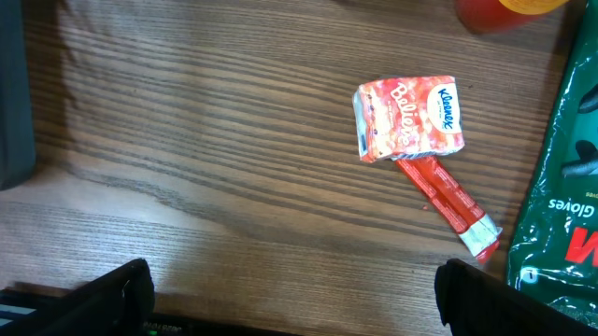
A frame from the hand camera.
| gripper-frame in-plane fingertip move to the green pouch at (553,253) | right: 21 centimetres, then down: 10 centimetres |
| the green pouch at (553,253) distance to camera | 25 centimetres |
